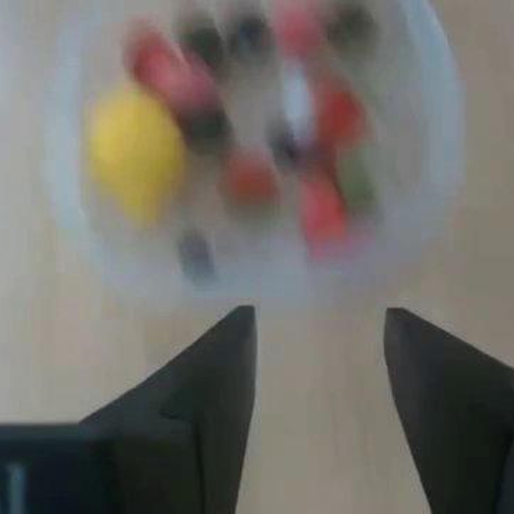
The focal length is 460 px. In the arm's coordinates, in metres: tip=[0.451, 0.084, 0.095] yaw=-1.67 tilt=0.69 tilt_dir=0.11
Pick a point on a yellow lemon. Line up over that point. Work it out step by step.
Yellow lemon: at (136, 147)
Going straight down, the gripper lands at: (347, 370)
Error right in the picture ~ -0.086 m
Error up in the picture ~ 0.092 m
Picture right, in the arm's axes = (cos(yaw), sin(yaw)) = (cos(-1.67), sin(-1.67)) = (-0.099, -0.995)
Picture up, in the arm's axes = (-sin(yaw), cos(yaw)) = (0.995, -0.099)
Move = error right * picture right + error up * picture up = -0.086 * (-0.099, -0.995) + 0.092 * (0.995, -0.099) = (0.100, 0.076) m
New position = tip + move = (0.451, 0.084) + (0.100, 0.076) = (0.551, 0.160) m
Length of the move = sqrt(0.100**2 + 0.076**2) = 0.126 m
Lined up before the move (within 0.02 m)? 0.126 >= 0.02, so no
